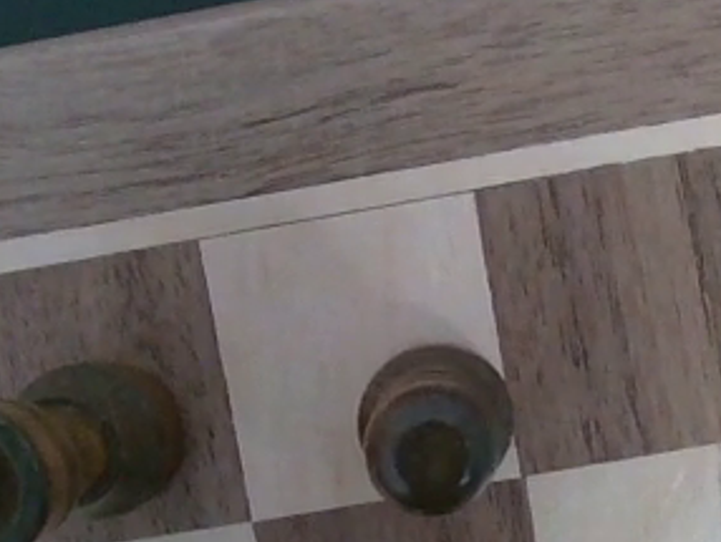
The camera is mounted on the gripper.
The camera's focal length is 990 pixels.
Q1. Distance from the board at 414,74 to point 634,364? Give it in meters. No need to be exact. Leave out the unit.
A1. 0.04

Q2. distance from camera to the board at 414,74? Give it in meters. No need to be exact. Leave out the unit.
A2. 0.11

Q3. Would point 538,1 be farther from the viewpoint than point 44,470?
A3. yes

